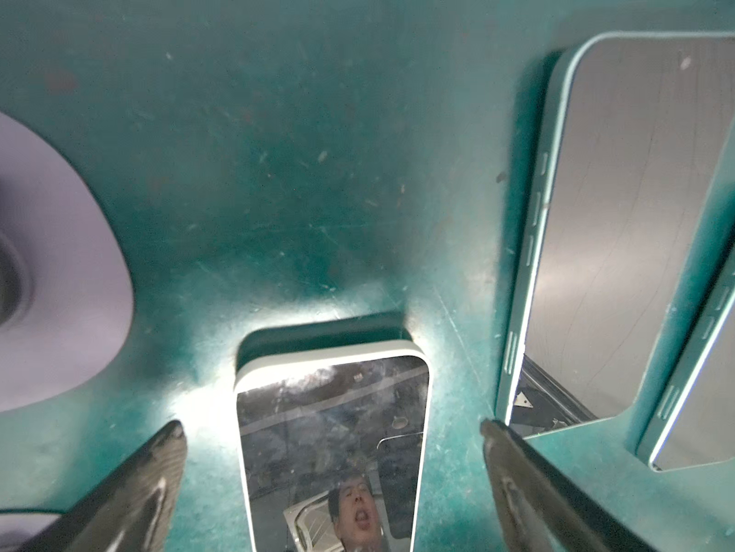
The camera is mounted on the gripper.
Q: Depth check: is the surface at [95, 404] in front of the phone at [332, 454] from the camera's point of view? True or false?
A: True
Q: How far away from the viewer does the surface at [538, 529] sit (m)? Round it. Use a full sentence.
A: The surface at [538, 529] appears at a camera distance of 0.09 m.
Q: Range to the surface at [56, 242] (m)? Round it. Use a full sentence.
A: The camera sees the surface at [56, 242] at a depth of 0.07 m.
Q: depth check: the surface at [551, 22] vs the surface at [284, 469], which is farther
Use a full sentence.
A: In terms of distance to the camera, between the surface at [551, 22] and the surface at [284, 469] the larger belongs to the surface at [284, 469].
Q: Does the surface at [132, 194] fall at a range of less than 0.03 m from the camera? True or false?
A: False
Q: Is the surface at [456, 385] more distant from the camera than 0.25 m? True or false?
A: False
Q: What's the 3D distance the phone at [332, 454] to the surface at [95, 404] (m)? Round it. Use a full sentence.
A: In the real scene, the phone at [332, 454] and the surface at [95, 404] are separated by 0.08 m, point to point.
